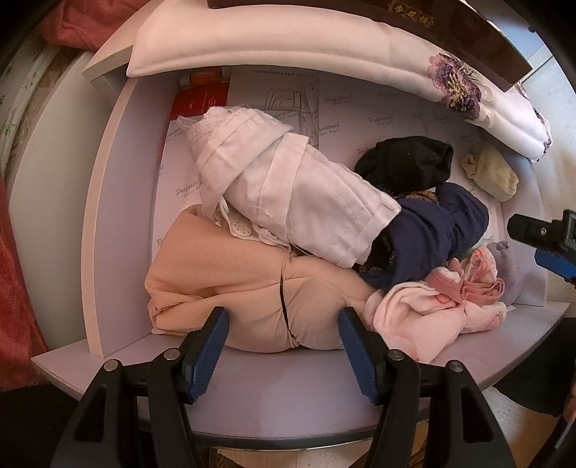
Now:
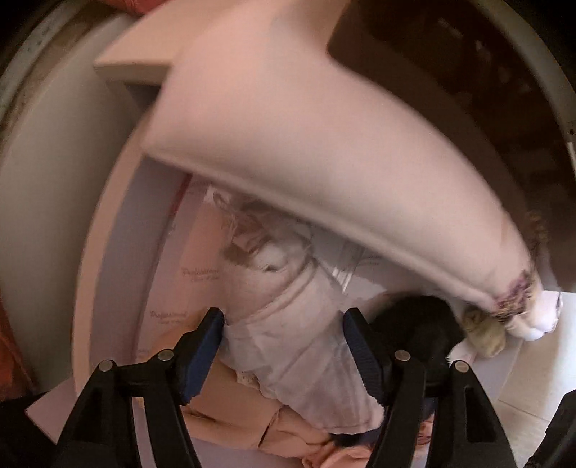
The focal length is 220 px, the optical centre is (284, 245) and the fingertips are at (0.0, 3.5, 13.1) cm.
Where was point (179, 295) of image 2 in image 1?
[176, 211]
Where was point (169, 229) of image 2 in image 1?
[159, 169]
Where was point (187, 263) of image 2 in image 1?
[179, 184]
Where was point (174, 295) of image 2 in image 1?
[172, 213]
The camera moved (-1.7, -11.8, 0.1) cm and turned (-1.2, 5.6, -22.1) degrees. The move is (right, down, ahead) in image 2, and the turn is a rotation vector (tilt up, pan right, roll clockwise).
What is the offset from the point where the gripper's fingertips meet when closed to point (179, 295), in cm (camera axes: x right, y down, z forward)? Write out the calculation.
Match in image 1: (176, 211)
Lens distortion: too large to triangulate
Depth by eye ~ 16.7 cm
Right of the camera ~ -8.9 cm
Down from the camera ~ 4.2 cm
From the fingertips = (right, down, depth) - fingertips = (-8.9, 4.2, 16.7) - (0.0, 3.5, 13.1) = (-8.9, 0.7, 3.6) cm
Between the fingers? no
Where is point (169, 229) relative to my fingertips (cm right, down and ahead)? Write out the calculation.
Match in image 1: (159, 169)
Lens distortion: too large to triangulate
Depth by eye ~ 17.1 cm
Right of the camera ~ -9.9 cm
Down from the camera ~ -1.4 cm
From the fingertips = (right, down, depth) - fingertips = (-9.9, -1.4, 17.1) - (0.0, 3.5, 13.1) = (-9.9, -4.9, 4.0) cm
Between the fingers? no
